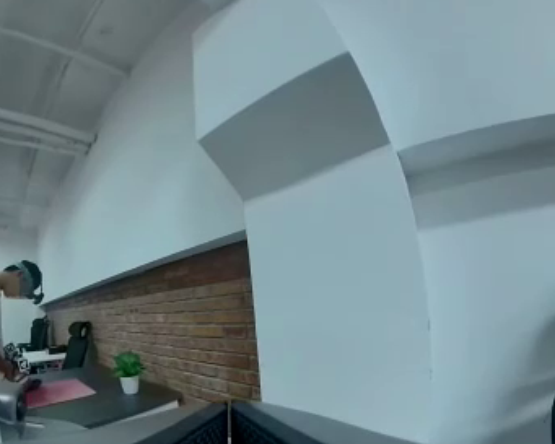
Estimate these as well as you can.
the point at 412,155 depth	54.8 centimeters
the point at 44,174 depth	251.0 centimeters
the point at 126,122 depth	149.7 centimeters
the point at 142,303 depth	126.4 centimeters
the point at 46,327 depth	290.0 centimeters
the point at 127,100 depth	157.4 centimeters
